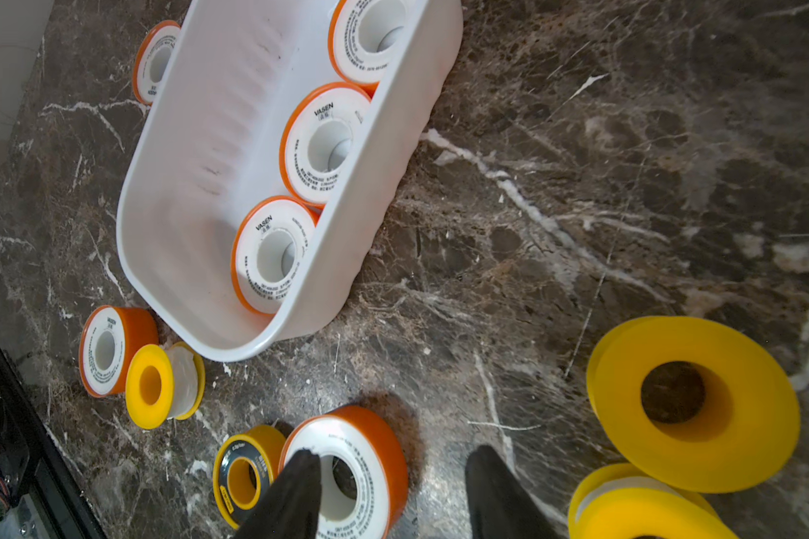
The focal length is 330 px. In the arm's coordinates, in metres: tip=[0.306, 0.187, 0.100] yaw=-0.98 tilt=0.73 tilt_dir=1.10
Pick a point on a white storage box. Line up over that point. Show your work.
White storage box: at (248, 63)
Spot straight below the gripper: (461, 404)
Gap right in the picture ≈ -0.143 m
Gap up in the picture ≈ 0.214 m
Picture right, in the arm's axes = (cos(yaw), sin(yaw)) = (cos(-0.98), sin(-0.98)) = (0.557, -0.830)
Picture up, in the arm's axes = (-sin(yaw), cos(yaw)) = (0.830, 0.557)
Move = gap right · picture right + gap up · picture up = -0.143 · (0.557, -0.830) + 0.214 · (0.830, 0.557) = (0.098, 0.238) m
New position = tip + move = (0.306, 0.187) + (0.098, 0.238) = (0.404, 0.425) m
Length of the move = √(0.098² + 0.238²) = 0.257 m
Lined up before the move (within 0.02 m)? 0.257 ≥ 0.02, so no
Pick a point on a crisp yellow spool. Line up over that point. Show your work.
Crisp yellow spool: at (719, 453)
Spot straight below the gripper: (461, 404)
Gap right in the picture ≈ 0.096 m
Gap up in the picture ≈ -0.002 m
Picture right, in the arm's axes = (cos(yaw), sin(yaw)) = (cos(-0.98), sin(-0.98)) = (0.557, -0.830)
Picture up, in the arm's axes = (-sin(yaw), cos(yaw)) = (0.830, 0.557)
Move = gap right · picture right + gap up · picture up = 0.096 · (0.557, -0.830) + (-0.002) · (0.830, 0.557) = (0.052, -0.081) m
New position = tip + move = (0.306, 0.187) + (0.052, -0.081) = (0.358, 0.106) m
Length of the move = √(0.052² + (-0.081)²) = 0.096 m
Lined up before the move (within 0.02 m)? 0.096 ≥ 0.02, so no
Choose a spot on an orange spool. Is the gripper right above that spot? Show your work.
Orange spool: at (121, 330)
Spot straight below the gripper: (461, 404)
Gap right in the picture ≈ -0.278 m
Gap up in the picture ≈ 0.033 m
Picture right, in the arm's axes = (cos(yaw), sin(yaw)) = (cos(-0.98), sin(-0.98)) = (0.557, -0.830)
Picture up, in the arm's axes = (-sin(yaw), cos(yaw)) = (0.830, 0.557)
Move = gap right · picture right + gap up · picture up = -0.278 · (0.557, -0.830) + 0.033 · (0.830, 0.557) = (-0.127, 0.249) m
New position = tip + move = (0.306, 0.187) + (-0.127, 0.249) = (0.179, 0.436) m
Length of the move = √((-0.127)² + 0.249²) = 0.280 m
Lined up (within 0.02 m)? 0.280 ≥ 0.02, so no
